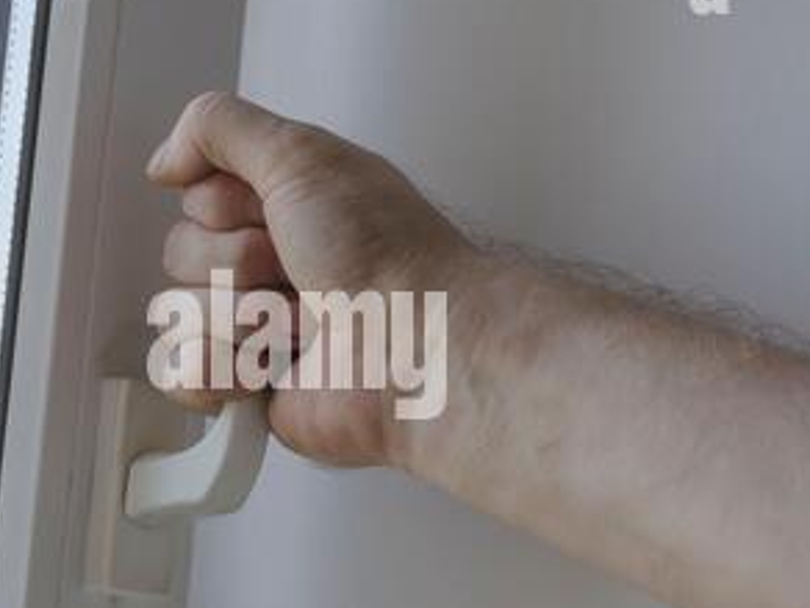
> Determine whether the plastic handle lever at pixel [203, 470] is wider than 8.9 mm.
Yes
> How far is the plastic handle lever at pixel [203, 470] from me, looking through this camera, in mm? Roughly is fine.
616 mm
